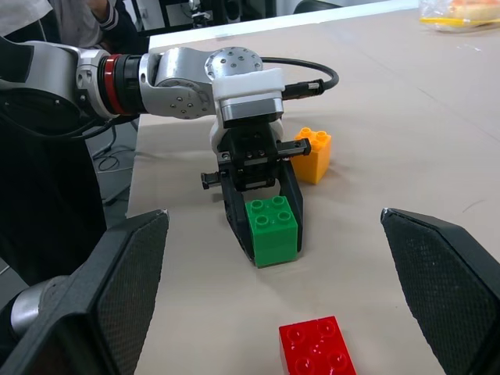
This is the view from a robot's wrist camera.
**Is the green cube located at (273, 223) too wide to fit between the fingers when they open to 10mm?**
yes

**Moving the green cube located at (273, 223) toward the red cube located at (313, 345): up or down, as seen in the picture?**
down

